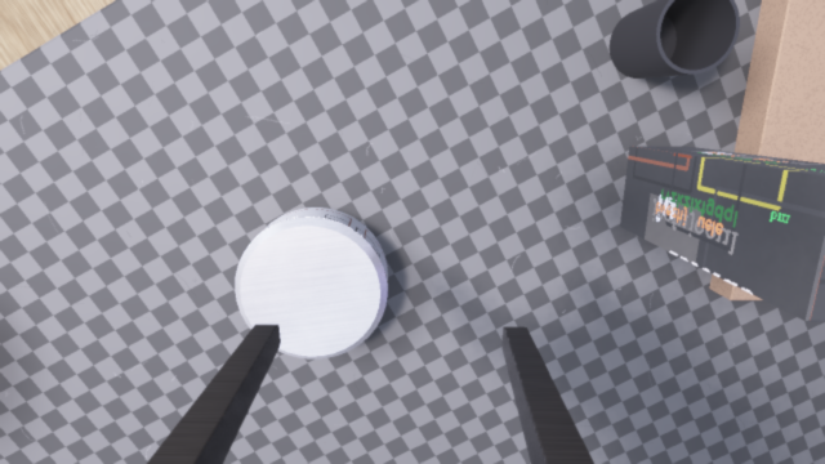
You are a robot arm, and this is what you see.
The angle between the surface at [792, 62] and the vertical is 90°.
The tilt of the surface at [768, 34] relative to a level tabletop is 90°.
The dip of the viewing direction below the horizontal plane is 75°.
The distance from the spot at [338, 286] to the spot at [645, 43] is 20.0 centimetres.
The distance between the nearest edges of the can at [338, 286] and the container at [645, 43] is 17.0 centimetres.
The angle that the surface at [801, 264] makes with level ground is 90°.
